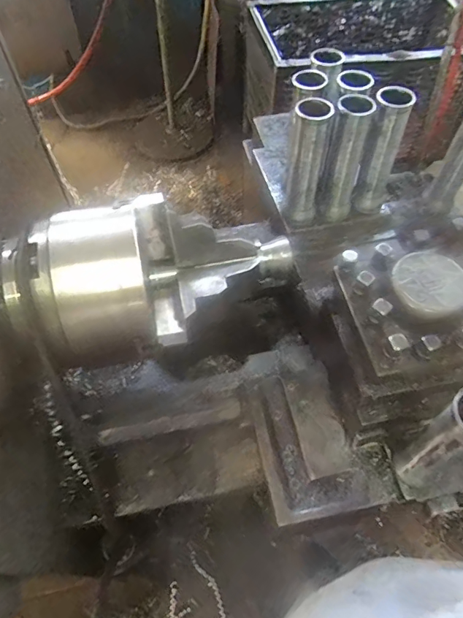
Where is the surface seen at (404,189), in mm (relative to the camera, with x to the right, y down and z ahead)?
(340, -234, 869)

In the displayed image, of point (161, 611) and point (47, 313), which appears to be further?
point (161, 611)

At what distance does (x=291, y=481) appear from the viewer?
57.6 cm

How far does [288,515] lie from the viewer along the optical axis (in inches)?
21.77

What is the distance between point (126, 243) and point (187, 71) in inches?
80.59

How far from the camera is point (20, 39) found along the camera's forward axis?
203.4cm

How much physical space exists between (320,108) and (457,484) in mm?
523

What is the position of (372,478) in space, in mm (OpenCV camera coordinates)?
(180, 217, 567)

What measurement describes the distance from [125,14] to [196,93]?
0.459 meters

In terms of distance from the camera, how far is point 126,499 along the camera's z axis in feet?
2.143

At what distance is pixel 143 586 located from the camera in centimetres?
122.1

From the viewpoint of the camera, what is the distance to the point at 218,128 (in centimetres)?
218.8

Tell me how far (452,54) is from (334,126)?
4.575ft

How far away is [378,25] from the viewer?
190.8 centimetres

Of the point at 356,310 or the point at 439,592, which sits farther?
the point at 356,310

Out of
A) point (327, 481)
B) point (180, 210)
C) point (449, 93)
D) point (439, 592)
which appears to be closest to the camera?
point (439, 592)

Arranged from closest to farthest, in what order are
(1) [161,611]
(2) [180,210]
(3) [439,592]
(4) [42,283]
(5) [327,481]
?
(3) [439,592]
(4) [42,283]
(5) [327,481]
(1) [161,611]
(2) [180,210]

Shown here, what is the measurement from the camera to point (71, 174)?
2071mm

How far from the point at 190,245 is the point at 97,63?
211.3cm

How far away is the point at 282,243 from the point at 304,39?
1732mm

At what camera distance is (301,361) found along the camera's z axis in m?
0.698

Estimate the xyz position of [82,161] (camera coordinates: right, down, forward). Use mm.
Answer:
(-723, -716, 2144)

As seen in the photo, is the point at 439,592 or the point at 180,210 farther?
the point at 180,210
